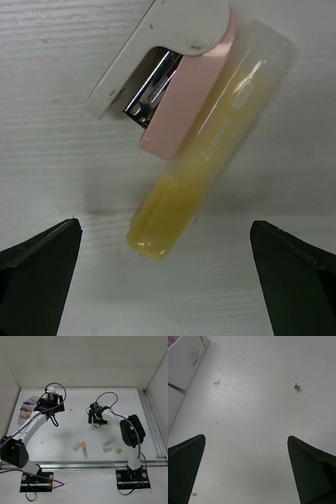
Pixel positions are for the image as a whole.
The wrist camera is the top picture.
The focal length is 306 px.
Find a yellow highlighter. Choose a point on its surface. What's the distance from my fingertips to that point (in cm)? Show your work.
Where the fingertips would meet: pixel (163, 227), depth ≈ 14.9 cm
Yellow highlighter: pixel (201, 158), depth ≈ 13.4 cm
Ahead = object depth − fingertip depth = 13.4 − 14.9 = -1.5 cm
Right of the fingertips ≈ 1.7 cm
Down from the fingertips ≈ -3.2 cm
Distance = √(ahead² + right² + down²) = √((-1.5)² + 1.7² + (-3.2)²) = 3.9 cm
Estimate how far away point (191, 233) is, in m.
0.16
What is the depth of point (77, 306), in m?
0.18
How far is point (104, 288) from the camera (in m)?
0.17
